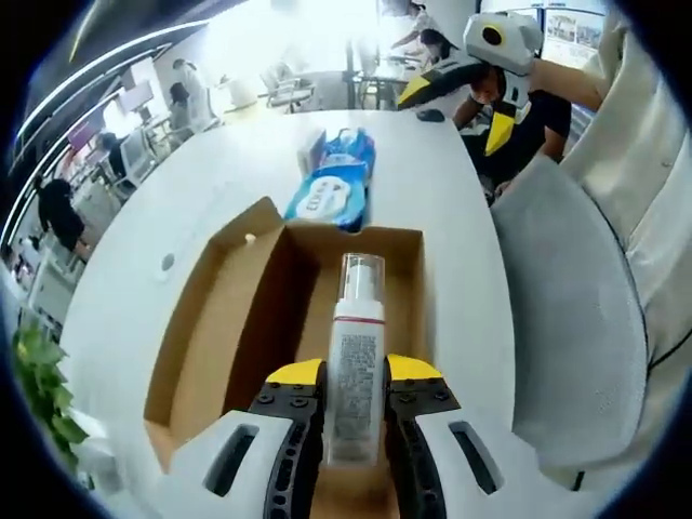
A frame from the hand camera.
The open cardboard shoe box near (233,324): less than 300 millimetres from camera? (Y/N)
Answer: Y.
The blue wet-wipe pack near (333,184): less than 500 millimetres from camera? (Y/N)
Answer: Y.
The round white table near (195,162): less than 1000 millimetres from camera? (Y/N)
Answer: Y.
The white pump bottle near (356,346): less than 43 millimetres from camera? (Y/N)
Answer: N.
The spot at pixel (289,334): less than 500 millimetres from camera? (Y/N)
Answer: Y.
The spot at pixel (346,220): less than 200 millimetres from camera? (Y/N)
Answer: N.
